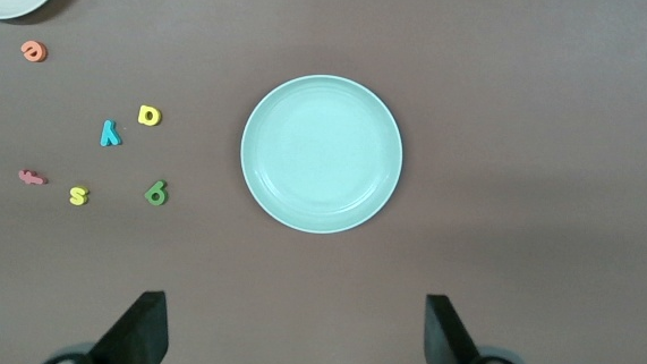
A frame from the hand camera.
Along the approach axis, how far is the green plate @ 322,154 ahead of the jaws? ~40.0 cm
